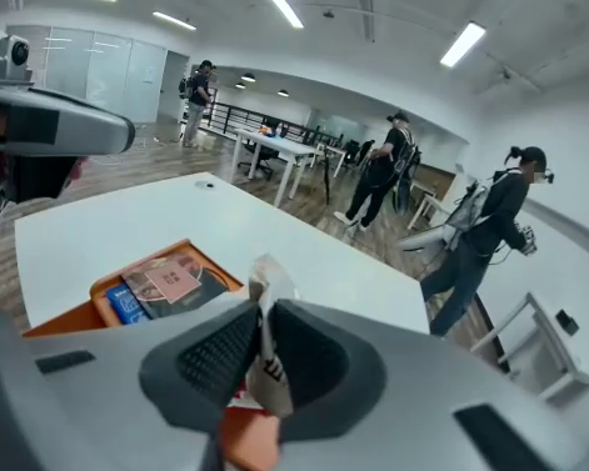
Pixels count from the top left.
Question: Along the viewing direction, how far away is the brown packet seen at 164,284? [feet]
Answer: 0.5 feet

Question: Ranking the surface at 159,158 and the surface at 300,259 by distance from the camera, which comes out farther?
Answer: the surface at 159,158

